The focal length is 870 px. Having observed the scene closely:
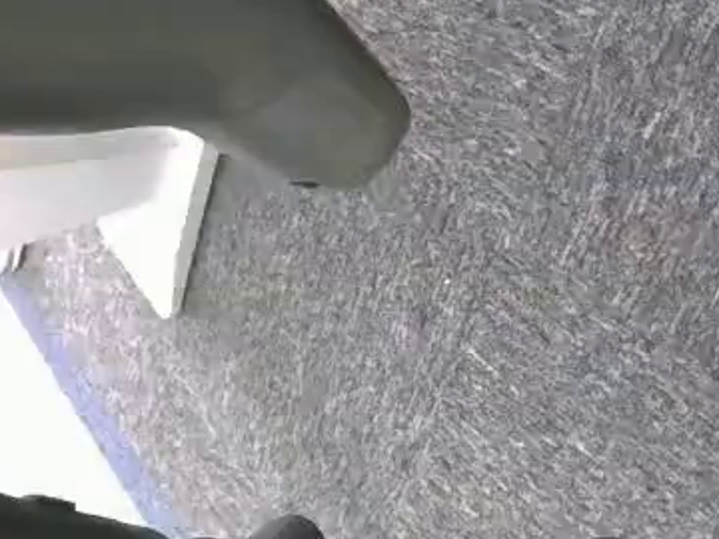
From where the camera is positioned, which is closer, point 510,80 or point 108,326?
point 510,80

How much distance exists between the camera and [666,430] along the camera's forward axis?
68.1cm

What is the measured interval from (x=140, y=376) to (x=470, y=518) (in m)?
0.684

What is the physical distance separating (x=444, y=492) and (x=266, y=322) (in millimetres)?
337

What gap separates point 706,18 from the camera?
632 millimetres

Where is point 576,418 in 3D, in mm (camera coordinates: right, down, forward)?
(193, 132, 748)

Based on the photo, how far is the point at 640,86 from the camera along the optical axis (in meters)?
0.677

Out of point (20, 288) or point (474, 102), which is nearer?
point (474, 102)

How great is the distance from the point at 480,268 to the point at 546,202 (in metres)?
0.098

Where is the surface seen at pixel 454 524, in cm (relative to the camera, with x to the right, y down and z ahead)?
(10.0, 26.7, 88.0)

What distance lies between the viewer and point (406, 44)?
872 mm

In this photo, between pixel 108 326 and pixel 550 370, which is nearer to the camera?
pixel 550 370

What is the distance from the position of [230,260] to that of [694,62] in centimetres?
66.7

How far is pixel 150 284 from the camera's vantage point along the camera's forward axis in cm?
128.3

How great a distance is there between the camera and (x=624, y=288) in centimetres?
70.0

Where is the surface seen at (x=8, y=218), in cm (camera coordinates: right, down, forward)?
(-44.1, -6.2, 113.2)

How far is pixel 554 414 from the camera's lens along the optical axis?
76.6cm

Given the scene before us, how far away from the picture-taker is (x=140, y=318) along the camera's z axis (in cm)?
134.6

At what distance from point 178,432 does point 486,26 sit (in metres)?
0.783

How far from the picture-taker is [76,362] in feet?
5.023

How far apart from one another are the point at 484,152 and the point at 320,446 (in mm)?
431
